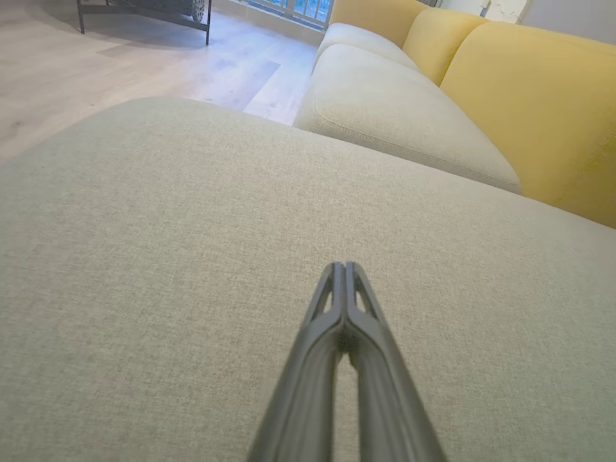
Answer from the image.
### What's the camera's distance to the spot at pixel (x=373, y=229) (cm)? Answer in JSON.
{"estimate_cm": 29.4}

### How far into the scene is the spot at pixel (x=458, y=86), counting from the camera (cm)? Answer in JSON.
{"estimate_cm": 130.0}

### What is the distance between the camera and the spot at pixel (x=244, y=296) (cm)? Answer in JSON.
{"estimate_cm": 21.3}

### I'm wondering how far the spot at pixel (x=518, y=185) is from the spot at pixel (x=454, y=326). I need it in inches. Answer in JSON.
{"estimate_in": 25.6}

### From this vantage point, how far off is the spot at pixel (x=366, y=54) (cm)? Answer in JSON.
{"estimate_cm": 131.5}

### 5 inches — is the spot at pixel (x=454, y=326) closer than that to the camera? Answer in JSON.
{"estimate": false}

